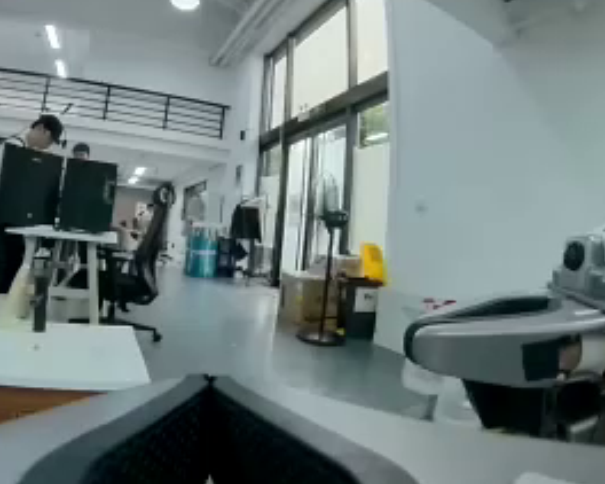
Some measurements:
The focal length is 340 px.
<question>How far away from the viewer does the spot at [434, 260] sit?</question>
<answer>Depth: 2853mm.</answer>
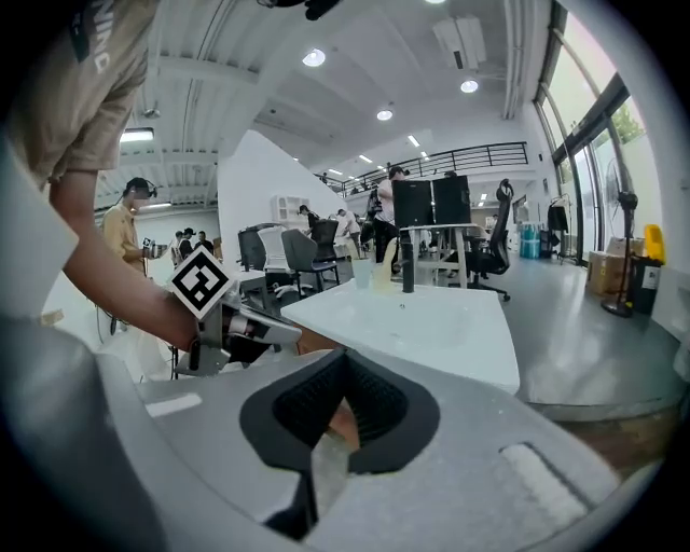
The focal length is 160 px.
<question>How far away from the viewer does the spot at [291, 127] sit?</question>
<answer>Depth: 4849mm.</answer>
